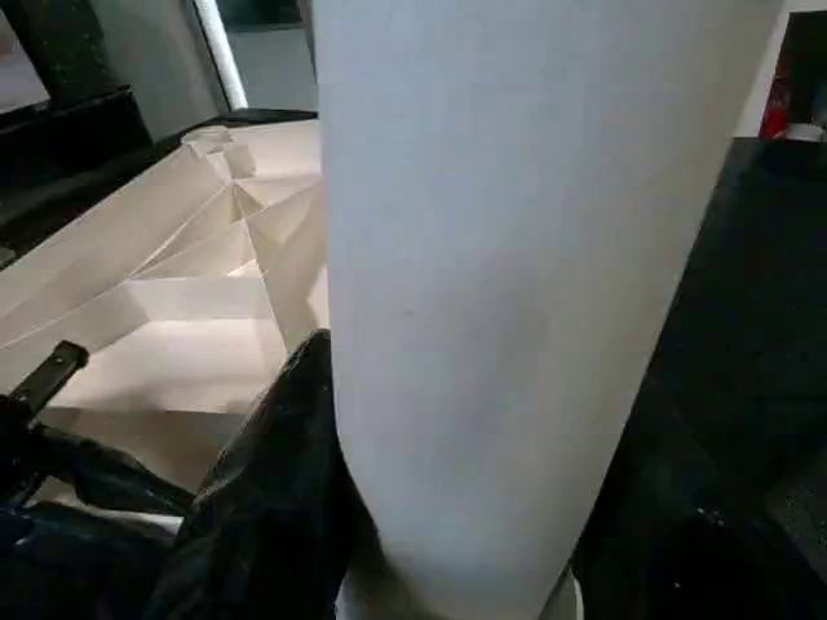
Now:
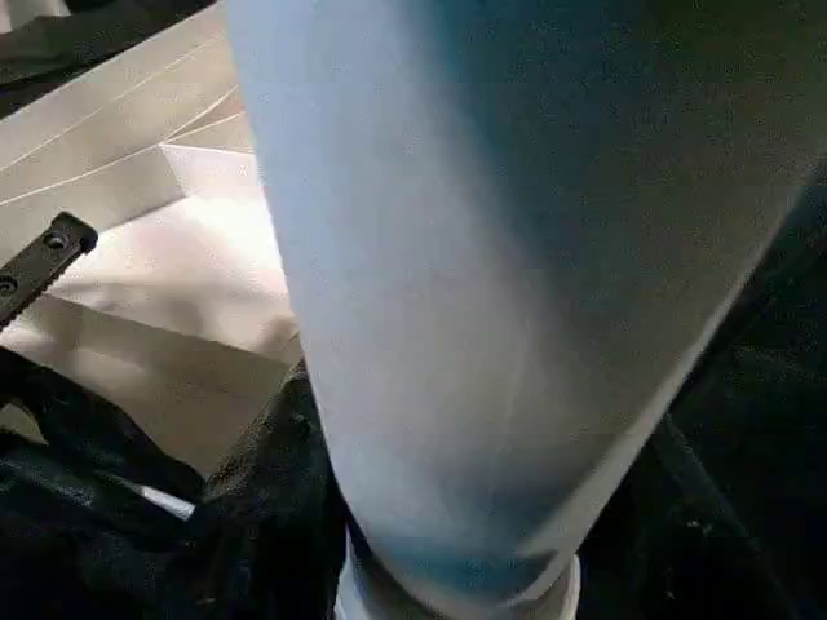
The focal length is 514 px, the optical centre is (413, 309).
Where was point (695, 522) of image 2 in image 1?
on the gripper
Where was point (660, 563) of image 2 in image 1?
on the gripper
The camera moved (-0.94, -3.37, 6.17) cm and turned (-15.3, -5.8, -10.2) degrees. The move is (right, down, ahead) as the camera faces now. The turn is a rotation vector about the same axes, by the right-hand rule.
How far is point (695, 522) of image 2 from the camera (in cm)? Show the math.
Match in image 1: it moves with the camera, so can't triangulate
Depth by eye ≈ 6.0 cm
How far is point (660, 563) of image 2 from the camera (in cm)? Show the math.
Match in image 1: it moves with the camera, so can't triangulate
Depth by eye ≈ 6.3 cm
